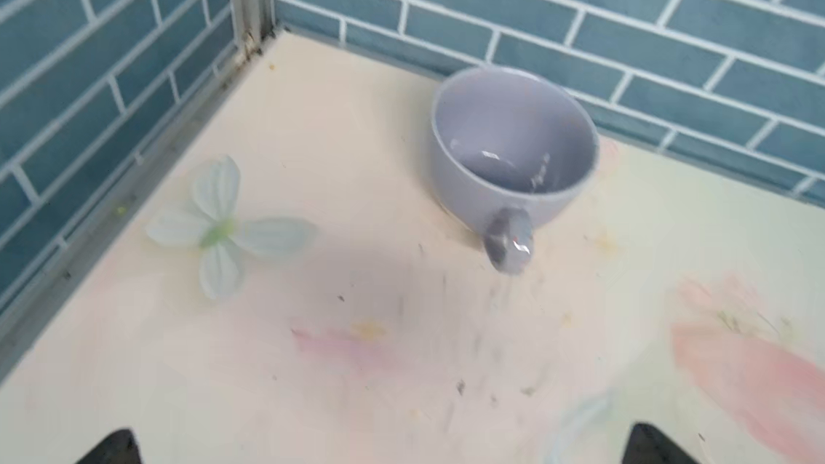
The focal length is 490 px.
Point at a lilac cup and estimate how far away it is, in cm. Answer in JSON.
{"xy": [510, 145], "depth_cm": 41.0}
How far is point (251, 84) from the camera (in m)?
0.45
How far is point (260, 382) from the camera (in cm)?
29.5
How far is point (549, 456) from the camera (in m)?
0.29
